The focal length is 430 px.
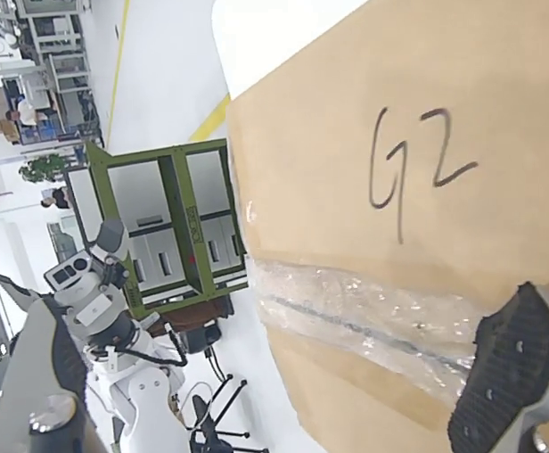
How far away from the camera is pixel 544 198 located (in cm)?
9.8

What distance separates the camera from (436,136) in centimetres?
12.5

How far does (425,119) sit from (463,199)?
2.6 centimetres

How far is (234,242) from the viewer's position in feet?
6.905

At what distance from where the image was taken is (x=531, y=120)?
0.098 metres

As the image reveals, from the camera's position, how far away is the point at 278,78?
200 millimetres

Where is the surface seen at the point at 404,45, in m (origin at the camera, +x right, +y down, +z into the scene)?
(0.037, -0.052, 0.129)

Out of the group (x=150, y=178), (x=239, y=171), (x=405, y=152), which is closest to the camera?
(x=405, y=152)

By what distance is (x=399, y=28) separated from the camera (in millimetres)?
130

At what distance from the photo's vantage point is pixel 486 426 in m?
0.077

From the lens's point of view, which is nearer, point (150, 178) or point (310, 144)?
point (310, 144)

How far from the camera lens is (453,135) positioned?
11.9 centimetres

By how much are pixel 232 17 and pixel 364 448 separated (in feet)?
1.871

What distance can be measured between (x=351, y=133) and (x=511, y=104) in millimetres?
65

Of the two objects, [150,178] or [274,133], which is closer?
[274,133]

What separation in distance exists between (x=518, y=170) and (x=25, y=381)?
0.409 ft

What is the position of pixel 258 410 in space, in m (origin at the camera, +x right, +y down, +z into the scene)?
(-0.149, 1.400, 3.086)

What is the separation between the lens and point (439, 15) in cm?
11.6

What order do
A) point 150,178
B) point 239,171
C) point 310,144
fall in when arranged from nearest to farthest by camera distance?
point 310,144, point 239,171, point 150,178

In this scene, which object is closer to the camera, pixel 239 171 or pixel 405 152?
pixel 405 152

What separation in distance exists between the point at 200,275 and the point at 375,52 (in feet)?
5.700

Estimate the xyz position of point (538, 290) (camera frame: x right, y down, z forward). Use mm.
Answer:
(55, 13, 86)
